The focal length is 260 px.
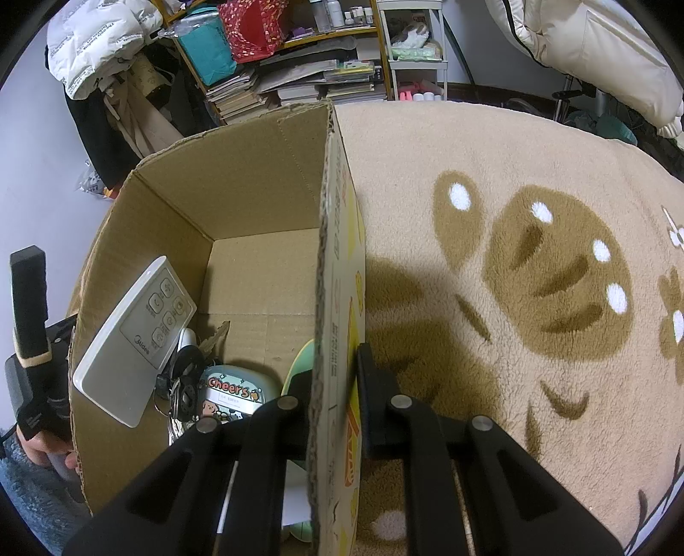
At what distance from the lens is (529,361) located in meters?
0.13

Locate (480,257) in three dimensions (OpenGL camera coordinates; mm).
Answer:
(99, 18, -170)

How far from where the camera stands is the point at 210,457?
5.2cm

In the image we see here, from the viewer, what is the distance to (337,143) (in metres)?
0.10

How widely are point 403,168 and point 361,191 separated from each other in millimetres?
48

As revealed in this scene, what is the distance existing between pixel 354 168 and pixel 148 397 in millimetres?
251

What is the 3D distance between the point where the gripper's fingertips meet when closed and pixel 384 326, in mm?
47

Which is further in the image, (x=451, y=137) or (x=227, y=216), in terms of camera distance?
(x=451, y=137)

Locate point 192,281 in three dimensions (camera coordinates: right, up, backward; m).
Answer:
(-0.125, 0.002, -0.195)

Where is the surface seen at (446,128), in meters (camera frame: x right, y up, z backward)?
(0.117, 0.173, -0.241)

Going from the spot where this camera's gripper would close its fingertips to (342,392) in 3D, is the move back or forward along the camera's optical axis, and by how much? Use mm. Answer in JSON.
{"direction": "back", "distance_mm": 50}

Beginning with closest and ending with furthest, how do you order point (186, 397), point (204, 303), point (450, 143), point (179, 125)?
point (186, 397) → point (204, 303) → point (450, 143) → point (179, 125)

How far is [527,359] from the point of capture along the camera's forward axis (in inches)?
5.30

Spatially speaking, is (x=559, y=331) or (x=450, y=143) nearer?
(x=559, y=331)

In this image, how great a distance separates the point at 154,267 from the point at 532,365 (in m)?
0.25

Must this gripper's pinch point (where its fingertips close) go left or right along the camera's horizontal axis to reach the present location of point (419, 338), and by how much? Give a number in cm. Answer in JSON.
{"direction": "right", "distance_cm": 4.8}

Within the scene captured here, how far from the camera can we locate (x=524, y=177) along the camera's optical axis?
7.52 inches

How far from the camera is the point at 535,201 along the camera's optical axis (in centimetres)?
17.7

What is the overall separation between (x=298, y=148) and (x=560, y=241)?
0.21 m

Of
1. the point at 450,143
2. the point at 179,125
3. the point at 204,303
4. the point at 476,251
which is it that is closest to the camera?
the point at 476,251

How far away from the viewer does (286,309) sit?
18.3 cm

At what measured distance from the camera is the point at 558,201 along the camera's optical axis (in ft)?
0.56

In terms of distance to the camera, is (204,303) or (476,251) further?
(204,303)

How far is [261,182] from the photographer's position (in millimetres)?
151

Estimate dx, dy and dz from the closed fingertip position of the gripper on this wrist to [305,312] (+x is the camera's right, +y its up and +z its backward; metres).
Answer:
(-0.026, 0.017, -0.050)

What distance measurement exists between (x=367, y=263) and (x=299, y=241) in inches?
2.21

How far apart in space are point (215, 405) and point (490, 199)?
25.5 centimetres
